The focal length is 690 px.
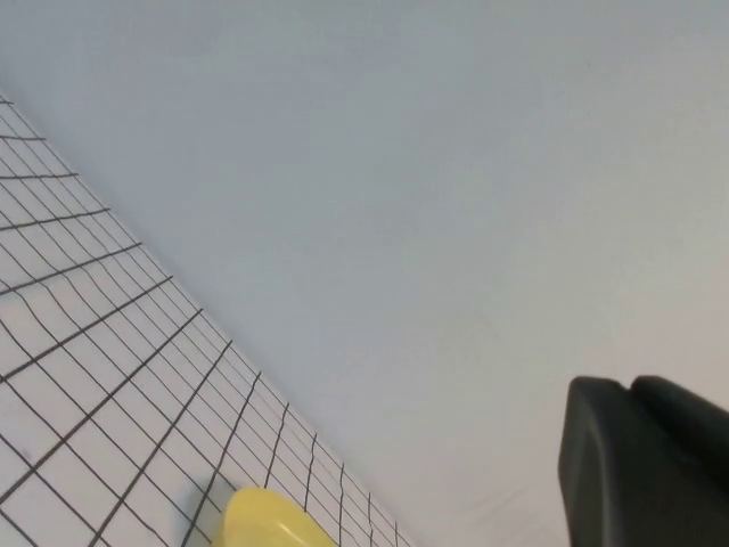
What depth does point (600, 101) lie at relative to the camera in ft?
2.25

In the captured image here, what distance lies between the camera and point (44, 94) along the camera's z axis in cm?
73.4

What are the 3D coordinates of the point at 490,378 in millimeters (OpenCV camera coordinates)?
(148, 109, 781)

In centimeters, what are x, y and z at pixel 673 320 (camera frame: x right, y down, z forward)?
(33.6, 4.1, 74.2)

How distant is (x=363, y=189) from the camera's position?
0.73m

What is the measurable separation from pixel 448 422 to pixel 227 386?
10.88 inches

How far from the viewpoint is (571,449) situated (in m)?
0.11

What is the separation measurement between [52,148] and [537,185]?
51.6 centimetres

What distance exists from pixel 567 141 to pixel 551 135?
0.02 meters

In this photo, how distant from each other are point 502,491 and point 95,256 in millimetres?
530

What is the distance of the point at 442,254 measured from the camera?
0.74 m

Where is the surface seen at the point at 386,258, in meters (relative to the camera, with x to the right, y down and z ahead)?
(0.029, -0.027, 0.749)

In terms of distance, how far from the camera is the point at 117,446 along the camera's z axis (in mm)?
442

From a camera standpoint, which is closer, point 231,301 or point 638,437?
point 638,437

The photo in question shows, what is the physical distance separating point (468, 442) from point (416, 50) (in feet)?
1.45

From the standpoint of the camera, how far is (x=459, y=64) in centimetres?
68.6

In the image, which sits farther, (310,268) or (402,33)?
(310,268)

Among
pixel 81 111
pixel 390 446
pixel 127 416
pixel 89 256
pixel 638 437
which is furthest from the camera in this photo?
pixel 390 446

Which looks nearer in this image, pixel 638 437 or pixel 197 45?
pixel 638 437

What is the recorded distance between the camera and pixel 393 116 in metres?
0.70

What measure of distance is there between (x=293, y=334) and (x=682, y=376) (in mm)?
433

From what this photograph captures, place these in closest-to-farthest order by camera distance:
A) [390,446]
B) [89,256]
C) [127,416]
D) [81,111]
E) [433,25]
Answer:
[127,416] < [89,256] < [433,25] < [81,111] < [390,446]

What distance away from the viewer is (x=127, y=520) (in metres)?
0.40
